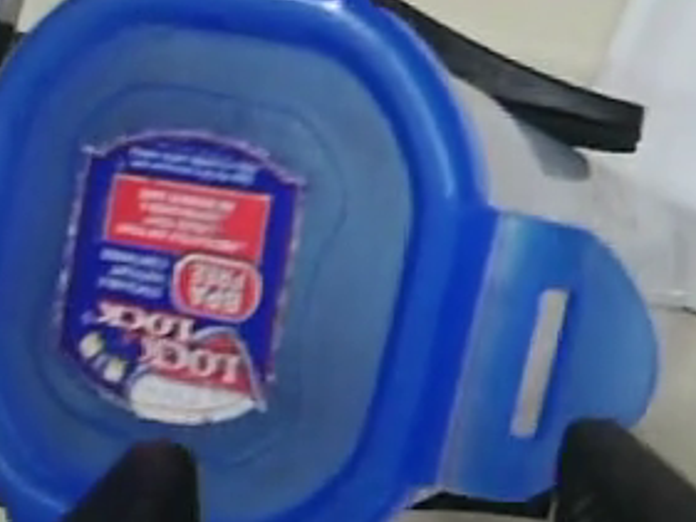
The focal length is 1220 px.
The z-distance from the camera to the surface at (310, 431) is 17.2 cm.
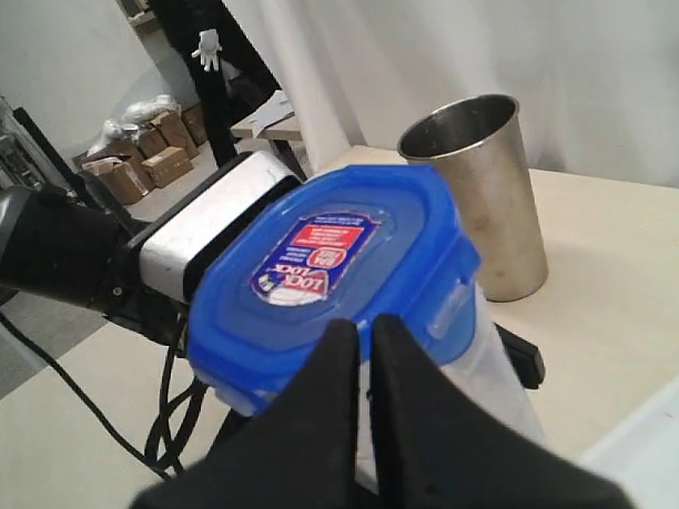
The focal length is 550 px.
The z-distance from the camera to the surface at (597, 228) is 45.0 cm.
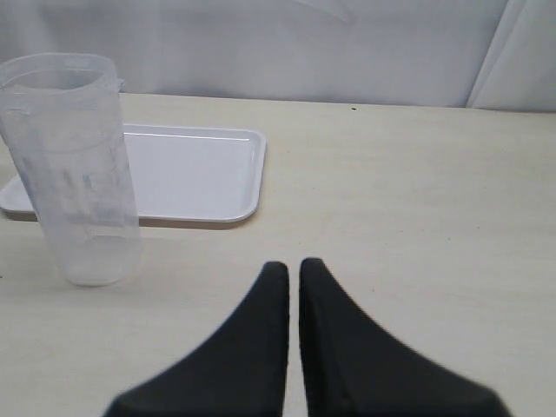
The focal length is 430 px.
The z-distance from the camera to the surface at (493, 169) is 55.7 cm.
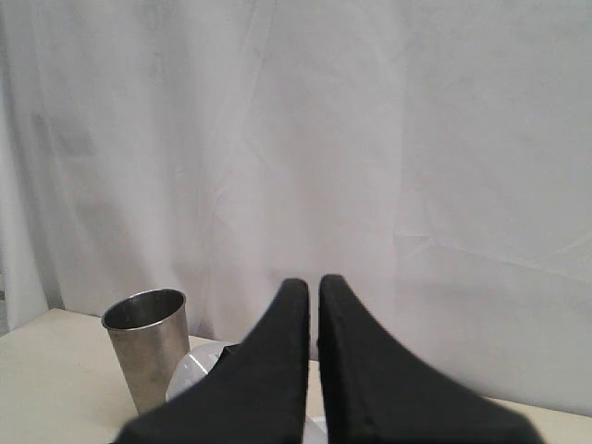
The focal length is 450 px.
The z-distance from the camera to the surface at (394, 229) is 52.2 cm.
